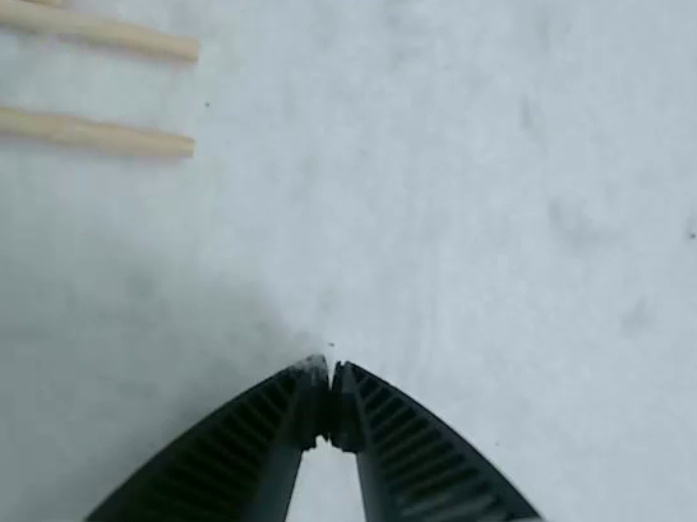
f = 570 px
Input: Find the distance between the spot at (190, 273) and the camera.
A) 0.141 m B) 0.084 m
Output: A) 0.141 m
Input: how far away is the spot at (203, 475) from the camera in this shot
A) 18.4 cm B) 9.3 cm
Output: B) 9.3 cm
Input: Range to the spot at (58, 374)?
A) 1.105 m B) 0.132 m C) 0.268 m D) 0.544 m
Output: B) 0.132 m
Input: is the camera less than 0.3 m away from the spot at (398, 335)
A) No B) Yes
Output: B) Yes
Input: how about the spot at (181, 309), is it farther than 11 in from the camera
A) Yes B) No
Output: B) No
